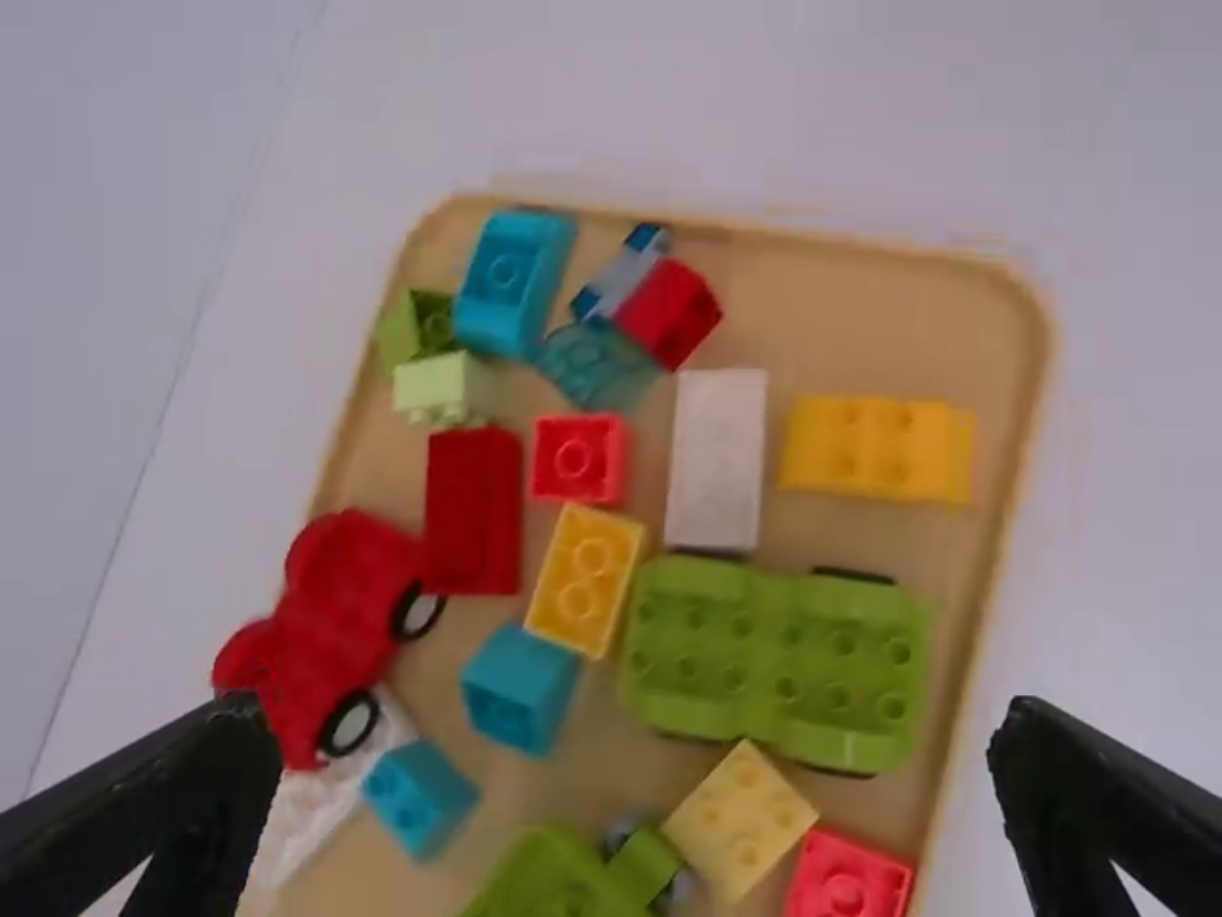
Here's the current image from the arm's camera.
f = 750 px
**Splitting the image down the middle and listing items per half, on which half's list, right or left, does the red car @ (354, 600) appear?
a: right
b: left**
b: left

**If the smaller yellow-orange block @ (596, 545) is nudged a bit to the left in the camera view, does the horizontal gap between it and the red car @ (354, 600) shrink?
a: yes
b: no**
a: yes

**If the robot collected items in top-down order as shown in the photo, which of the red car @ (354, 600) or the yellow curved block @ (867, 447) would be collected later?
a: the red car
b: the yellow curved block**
a: the red car

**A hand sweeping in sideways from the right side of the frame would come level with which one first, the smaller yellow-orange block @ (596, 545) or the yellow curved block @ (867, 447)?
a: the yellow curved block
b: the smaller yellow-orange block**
a: the yellow curved block

